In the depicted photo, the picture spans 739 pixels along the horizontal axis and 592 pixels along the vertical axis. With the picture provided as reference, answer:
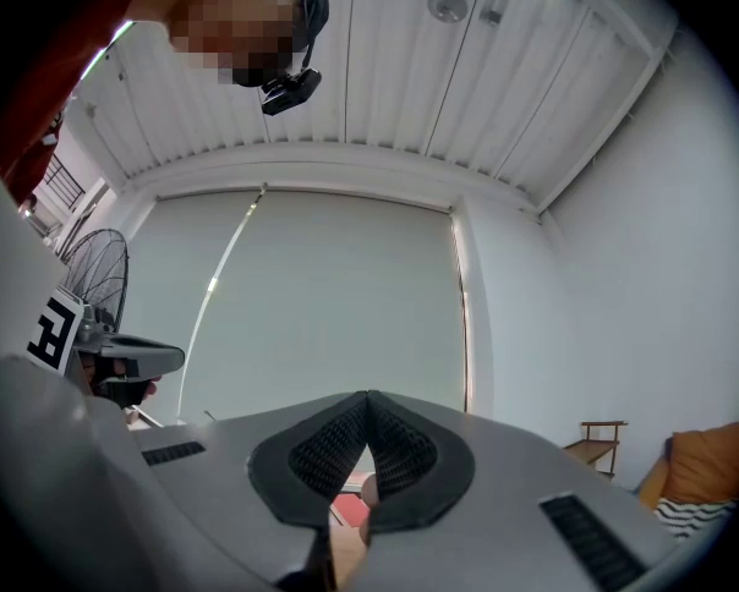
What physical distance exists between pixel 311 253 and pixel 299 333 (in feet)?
1.777

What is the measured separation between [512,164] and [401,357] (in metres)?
1.996

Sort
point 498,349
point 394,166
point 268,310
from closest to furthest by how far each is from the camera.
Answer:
point 498,349
point 268,310
point 394,166

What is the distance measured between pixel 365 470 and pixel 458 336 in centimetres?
95.3

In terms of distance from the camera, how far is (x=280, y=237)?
1.237 metres

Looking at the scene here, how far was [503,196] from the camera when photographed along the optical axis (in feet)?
4.650

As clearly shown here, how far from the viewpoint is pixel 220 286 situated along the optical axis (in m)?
1.041

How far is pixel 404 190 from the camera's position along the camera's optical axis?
147.4cm

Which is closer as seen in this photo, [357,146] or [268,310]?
[268,310]

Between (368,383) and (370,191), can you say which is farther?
(370,191)

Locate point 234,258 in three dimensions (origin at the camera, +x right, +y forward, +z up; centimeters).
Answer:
(-95.5, 113.2, 26.7)

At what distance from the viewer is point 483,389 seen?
2.839ft

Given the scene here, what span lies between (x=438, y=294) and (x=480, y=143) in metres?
1.404

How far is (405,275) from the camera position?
123.1 cm

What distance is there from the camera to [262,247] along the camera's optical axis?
3.905 feet

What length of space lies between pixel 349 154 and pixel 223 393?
74.36 inches

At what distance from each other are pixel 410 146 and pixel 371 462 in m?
2.294

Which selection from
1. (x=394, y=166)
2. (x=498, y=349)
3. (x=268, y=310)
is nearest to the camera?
(x=498, y=349)

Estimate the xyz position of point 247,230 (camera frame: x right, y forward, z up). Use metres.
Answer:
(-0.935, 1.238, 0.506)

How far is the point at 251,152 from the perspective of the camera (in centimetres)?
127.9

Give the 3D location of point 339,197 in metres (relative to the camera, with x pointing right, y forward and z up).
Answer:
(-0.257, 1.465, 0.841)

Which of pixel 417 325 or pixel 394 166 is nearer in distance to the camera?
pixel 417 325

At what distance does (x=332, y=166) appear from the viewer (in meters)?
1.346
